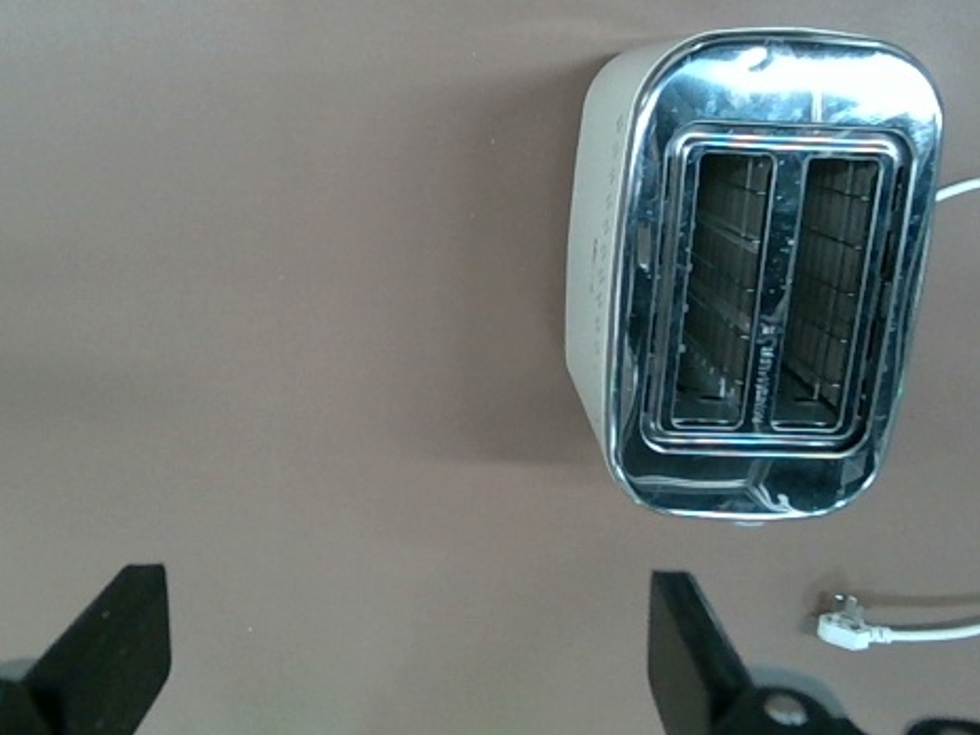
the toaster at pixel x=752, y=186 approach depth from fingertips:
24.6 centimetres
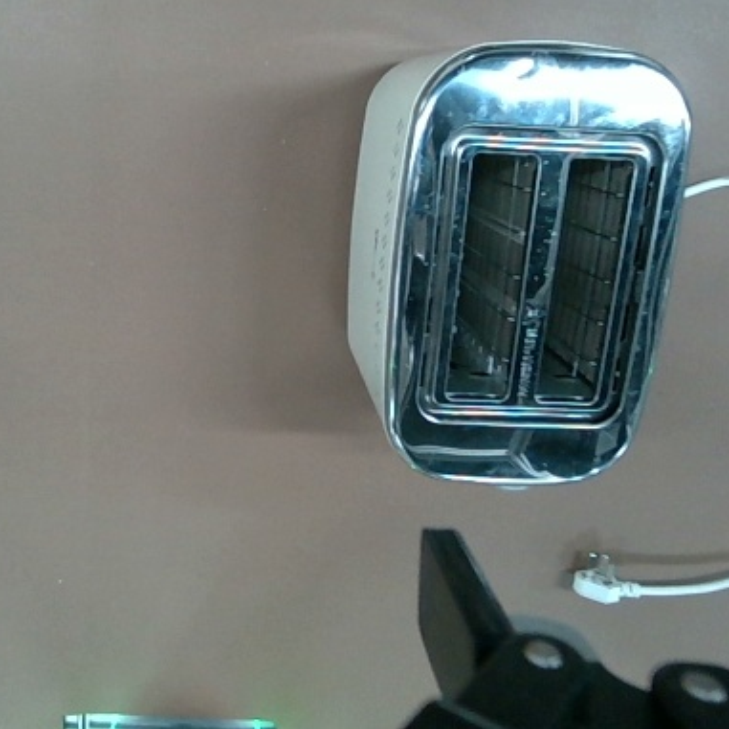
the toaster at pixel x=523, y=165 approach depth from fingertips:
24.5 centimetres
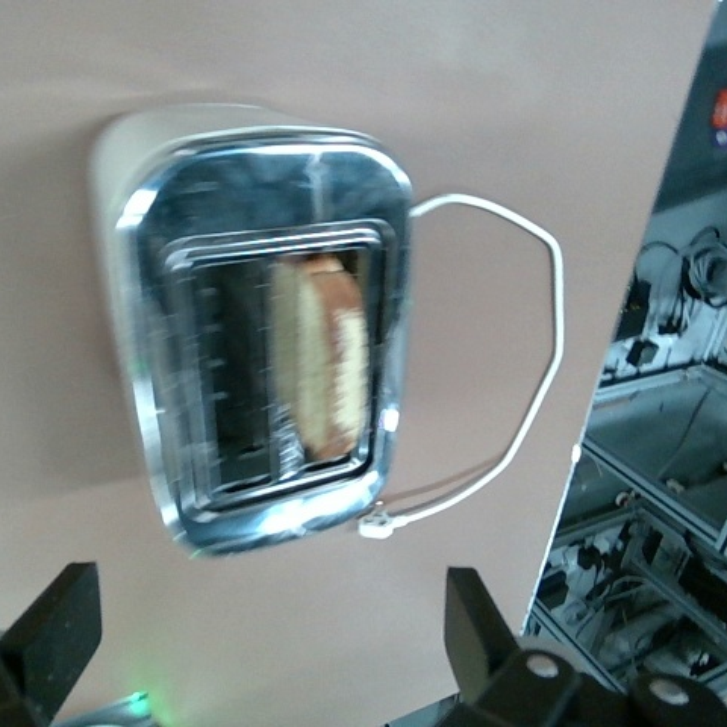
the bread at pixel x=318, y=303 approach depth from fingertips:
12.4 centimetres
